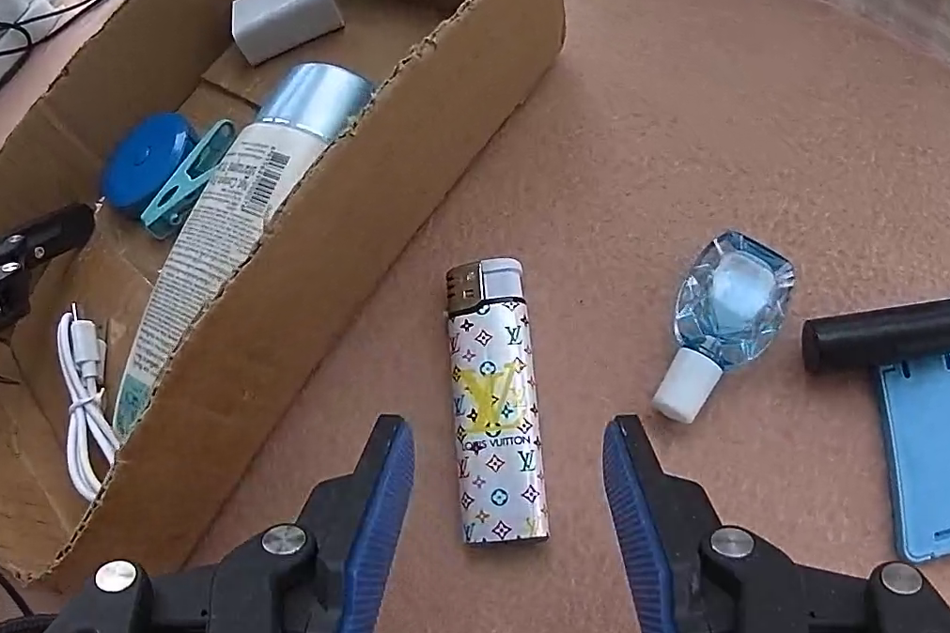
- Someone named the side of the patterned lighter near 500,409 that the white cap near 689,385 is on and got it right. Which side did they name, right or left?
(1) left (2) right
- (2) right
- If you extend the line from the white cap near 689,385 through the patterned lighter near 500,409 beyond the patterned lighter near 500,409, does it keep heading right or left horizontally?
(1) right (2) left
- (2) left
